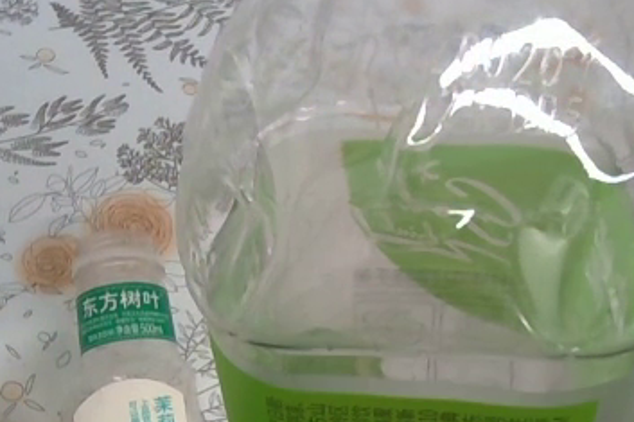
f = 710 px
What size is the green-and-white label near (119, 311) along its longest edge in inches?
1.5
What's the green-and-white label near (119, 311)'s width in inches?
1.0
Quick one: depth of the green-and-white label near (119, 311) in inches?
12.1
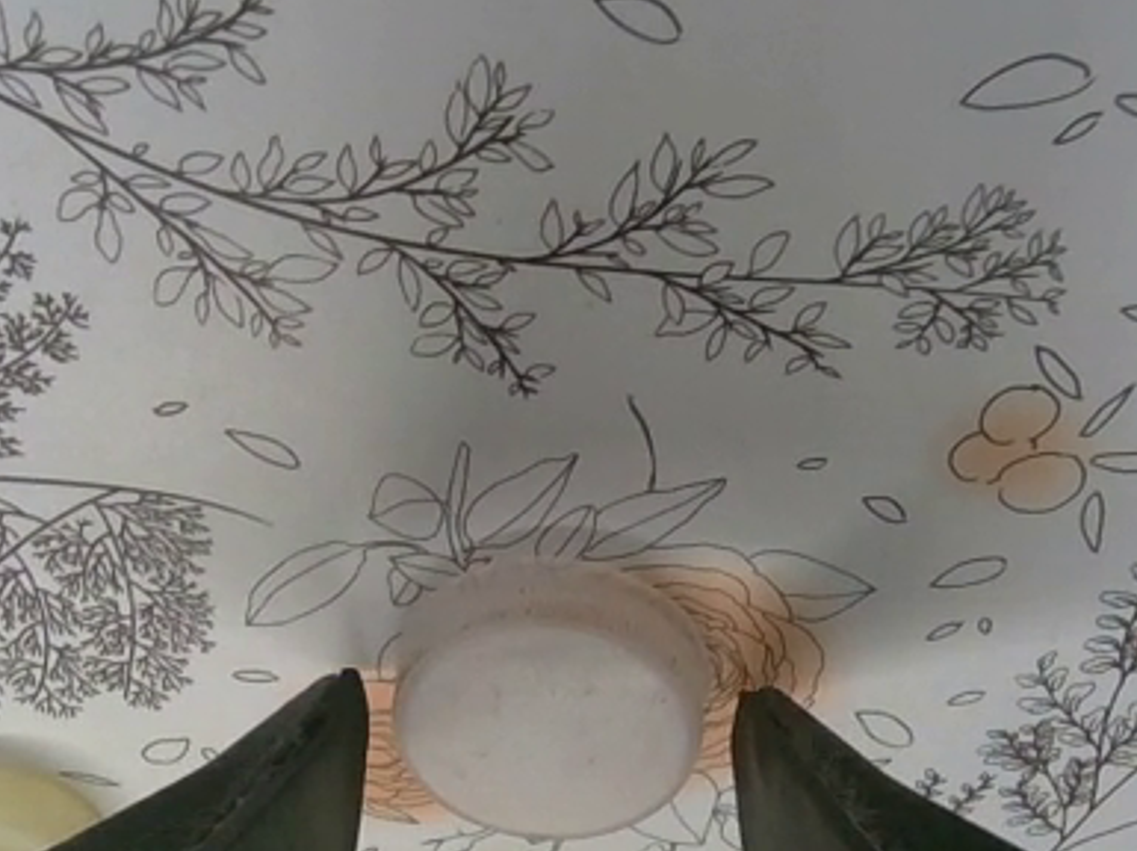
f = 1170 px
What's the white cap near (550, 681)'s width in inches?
1.5
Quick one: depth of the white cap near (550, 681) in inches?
5.4
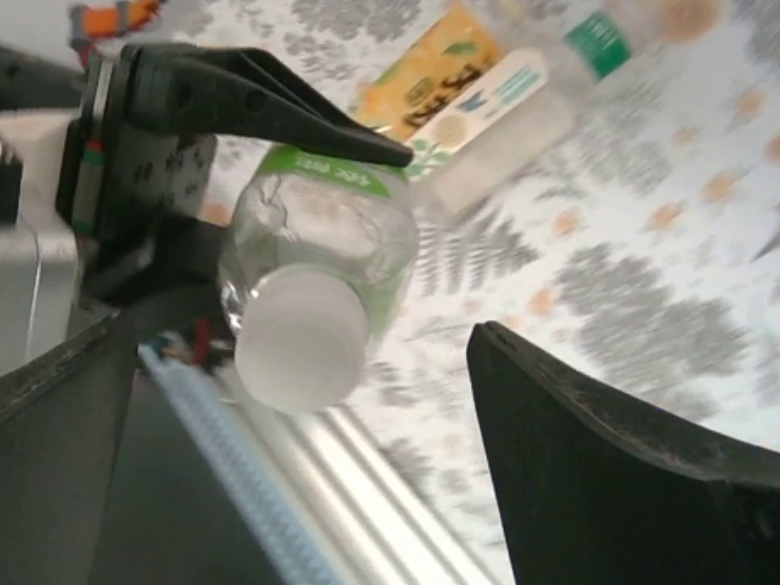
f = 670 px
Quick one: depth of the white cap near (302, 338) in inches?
6.3
